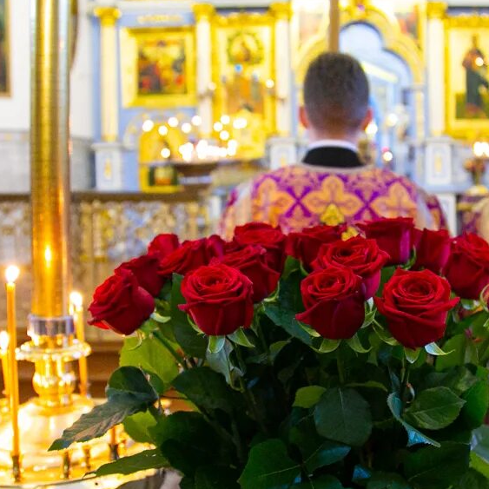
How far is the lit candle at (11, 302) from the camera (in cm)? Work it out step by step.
Opposite edges: (12, 265), (12, 349)
Physical size ≈ 12.7 cm
Size in pixels = 349 − 265 = 84 px
Focal length ≈ 800 px
Depth = focal length × physical size ÷ size in pixels = 800 × 12.7 ÷ 84 = 121.0 cm
